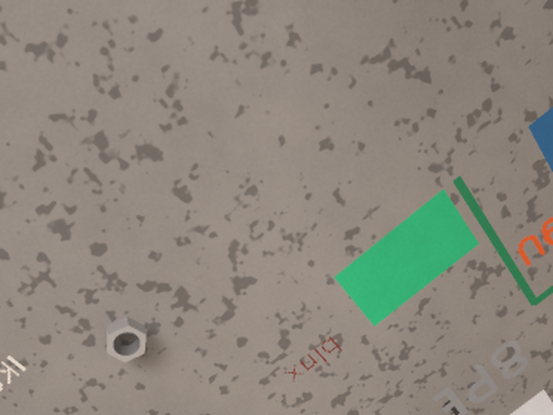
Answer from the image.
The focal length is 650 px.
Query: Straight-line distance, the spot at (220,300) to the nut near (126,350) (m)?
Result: 0.028 meters
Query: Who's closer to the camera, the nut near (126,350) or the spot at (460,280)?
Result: The nut near (126,350)
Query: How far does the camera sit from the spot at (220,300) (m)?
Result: 0.170 meters
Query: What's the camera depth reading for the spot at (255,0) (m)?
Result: 0.148 meters
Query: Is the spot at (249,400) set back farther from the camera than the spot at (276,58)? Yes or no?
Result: Yes
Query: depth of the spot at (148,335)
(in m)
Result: 0.168 meters
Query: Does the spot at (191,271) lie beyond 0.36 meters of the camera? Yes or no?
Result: No
